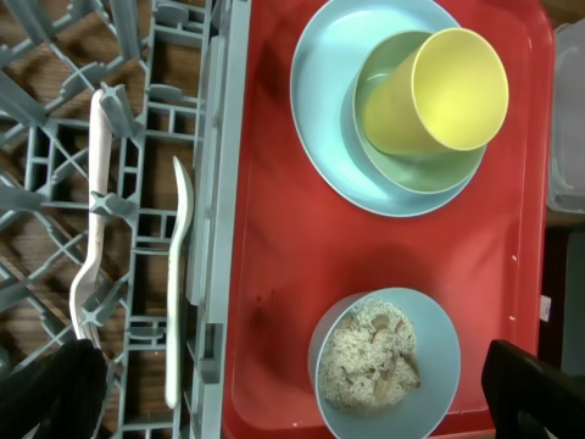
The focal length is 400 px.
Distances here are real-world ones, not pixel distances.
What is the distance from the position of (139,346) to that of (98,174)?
0.114 metres

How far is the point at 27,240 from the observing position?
249mm

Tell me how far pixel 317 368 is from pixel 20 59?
282 mm

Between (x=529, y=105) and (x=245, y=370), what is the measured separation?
35.6 cm

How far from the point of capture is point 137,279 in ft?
0.878

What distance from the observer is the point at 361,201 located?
306mm

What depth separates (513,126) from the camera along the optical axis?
0.375 meters

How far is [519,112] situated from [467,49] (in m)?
0.161

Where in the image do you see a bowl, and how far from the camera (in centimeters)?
(416, 177), 30.5 centimeters

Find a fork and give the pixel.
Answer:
(93, 220)

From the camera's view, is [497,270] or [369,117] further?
[497,270]

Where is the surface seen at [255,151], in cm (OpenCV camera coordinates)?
(-2.8, -5.0, 29.6)

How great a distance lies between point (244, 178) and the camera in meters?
0.293

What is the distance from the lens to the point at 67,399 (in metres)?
0.082

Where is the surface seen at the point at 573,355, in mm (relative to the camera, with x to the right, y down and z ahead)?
(288, 139, 399)

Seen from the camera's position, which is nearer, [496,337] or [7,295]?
[7,295]

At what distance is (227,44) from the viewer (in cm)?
19.9

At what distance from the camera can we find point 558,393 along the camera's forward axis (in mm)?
68

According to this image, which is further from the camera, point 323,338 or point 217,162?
point 323,338
